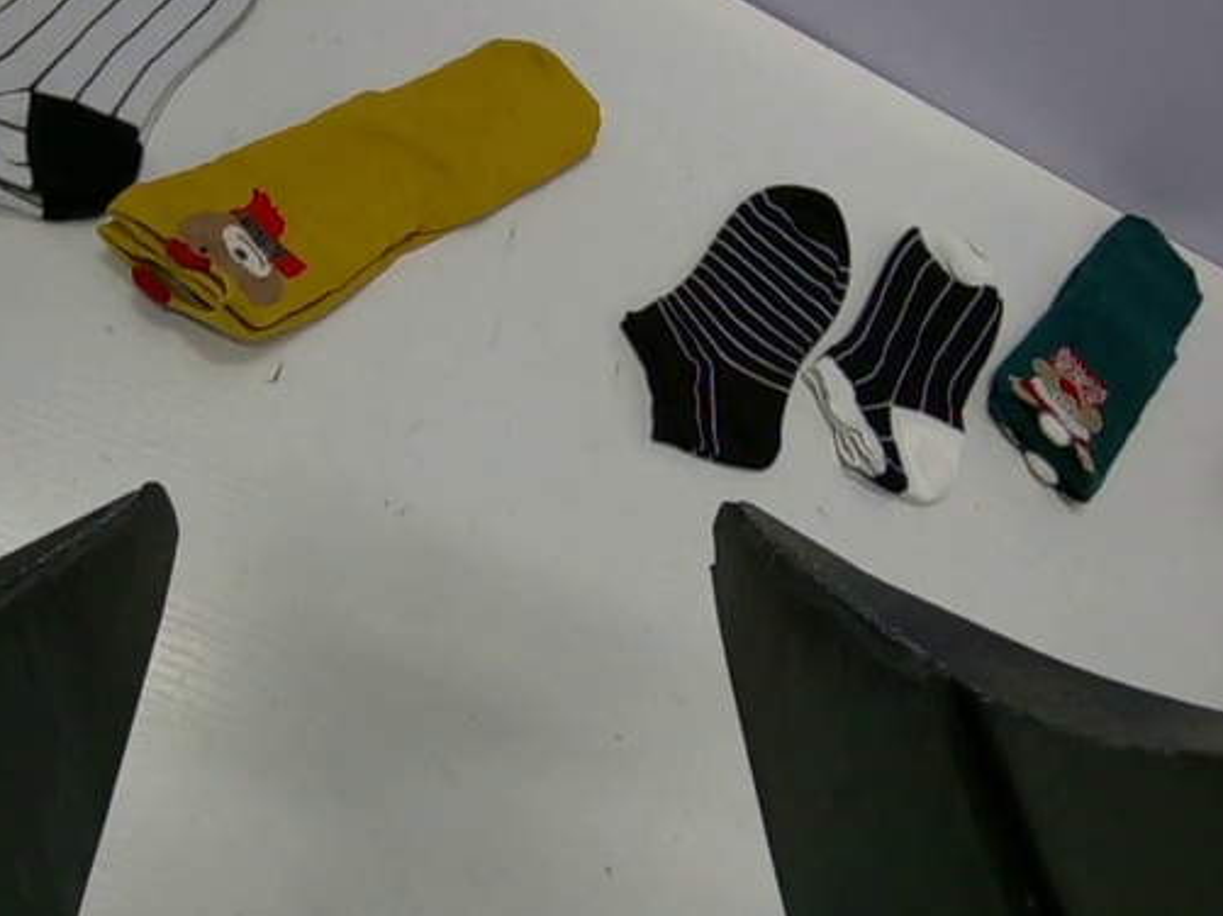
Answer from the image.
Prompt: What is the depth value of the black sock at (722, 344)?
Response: It's roughly 495 millimetres from the lens.

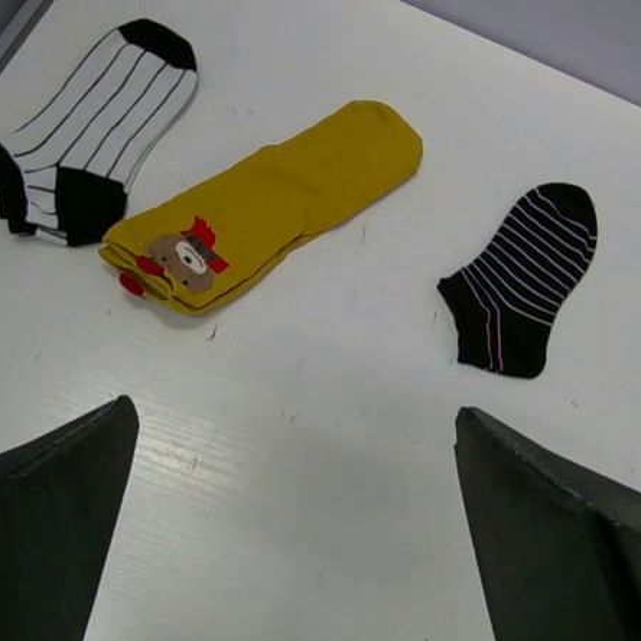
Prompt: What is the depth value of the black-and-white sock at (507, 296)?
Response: It's roughly 446 millimetres from the lens.

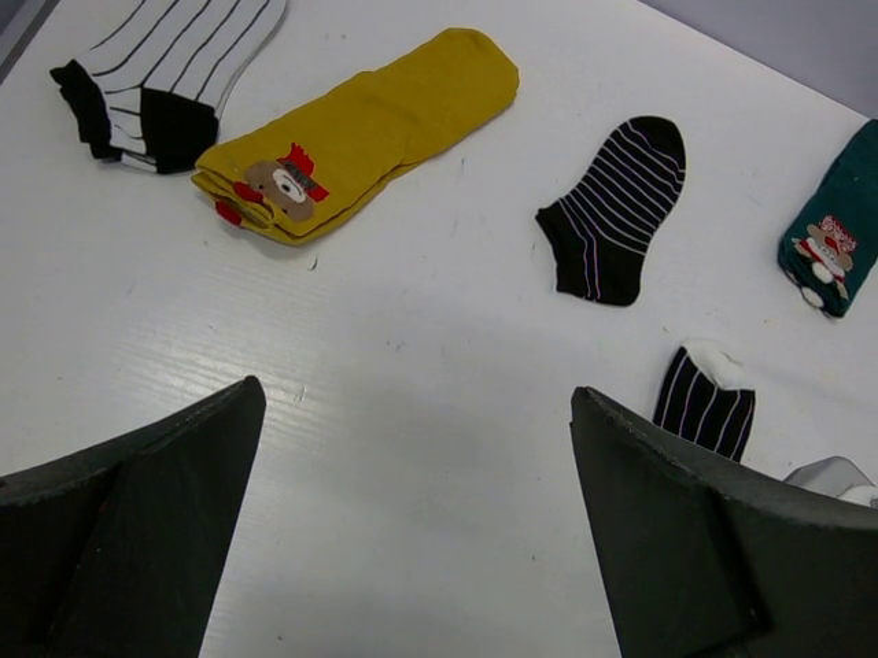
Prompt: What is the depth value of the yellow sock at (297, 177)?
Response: It's roughly 364 millimetres from the lens.

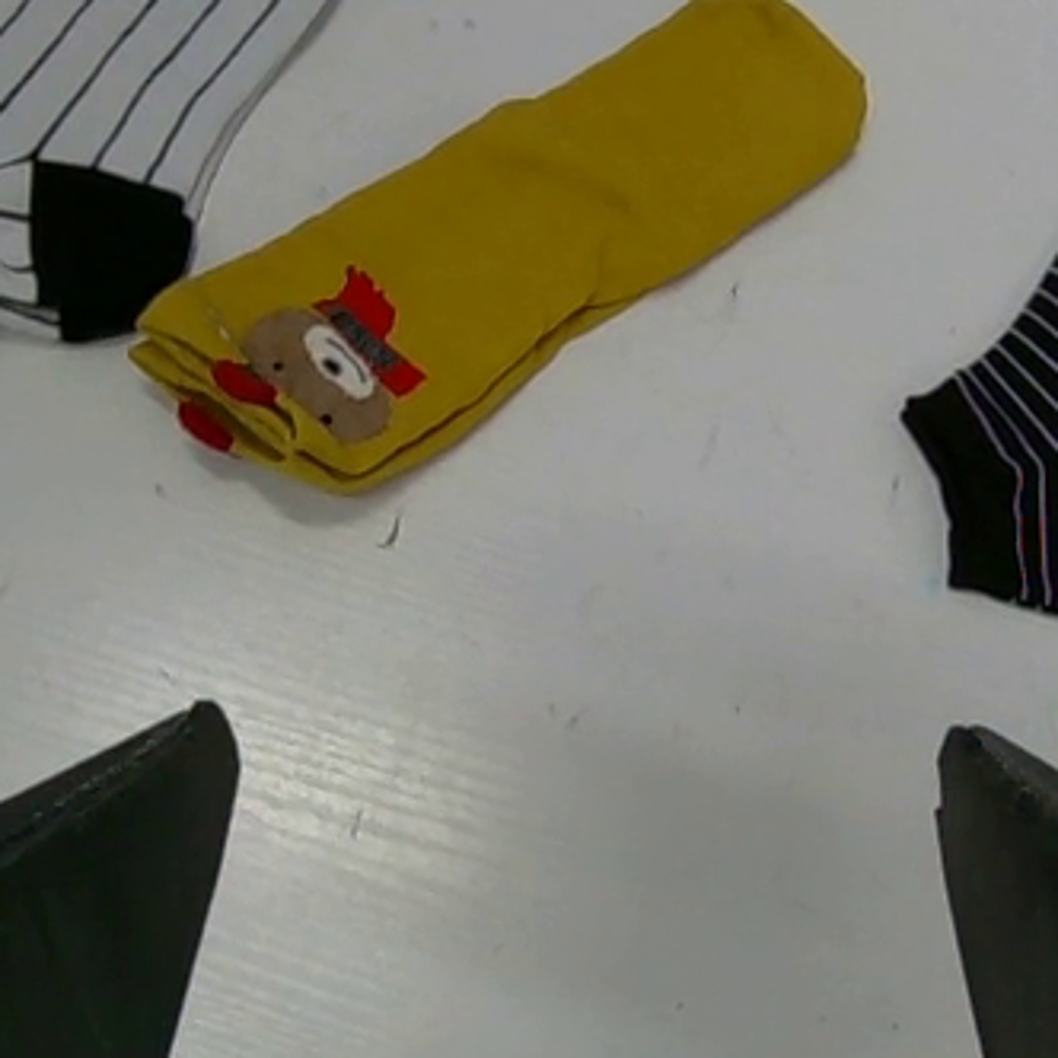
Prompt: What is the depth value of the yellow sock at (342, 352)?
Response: It's roughly 386 millimetres from the lens.

